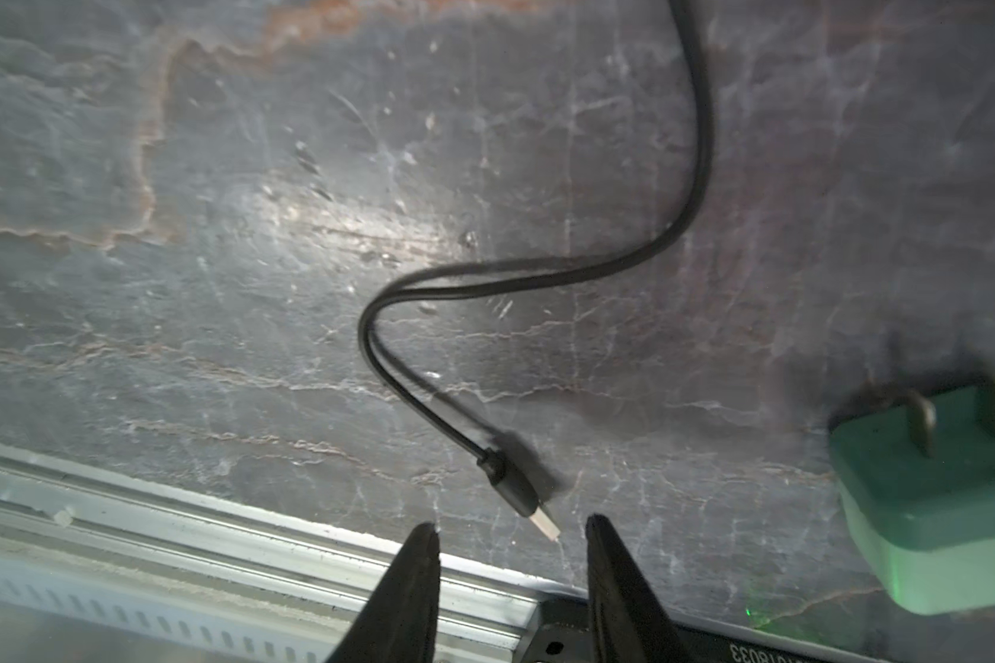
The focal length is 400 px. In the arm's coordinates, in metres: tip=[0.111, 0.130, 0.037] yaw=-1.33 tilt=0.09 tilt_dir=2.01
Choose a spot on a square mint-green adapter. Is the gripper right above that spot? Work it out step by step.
Square mint-green adapter: at (963, 469)
Where the gripper would land: (520, 461)
Error right in the image: about 0.099 m
Error up in the image: about 0.023 m (measured in the arm's xy plane; from this camera angle, the point appears below the landing spot)
Image right, in the arm's axes = (cos(yaw), sin(yaw)) = (cos(-1.33), sin(-1.33)) = (0.238, -0.971)
Image up, in the arm's axes = (-sin(yaw), cos(yaw)) = (0.971, 0.238)
Move = error right * image right + error up * image up = 0.099 * (0.238, -0.971) + 0.023 * (0.971, 0.238) = (0.046, -0.091) m
Goal = tip + move = (0.111, 0.130) + (0.046, -0.091) = (0.157, 0.039) m
Distance to move = sqrt(0.046^2 + (-0.091)^2) = 0.102 m
Lined up (within 0.02 m)? 0.102 >= 0.02, so no
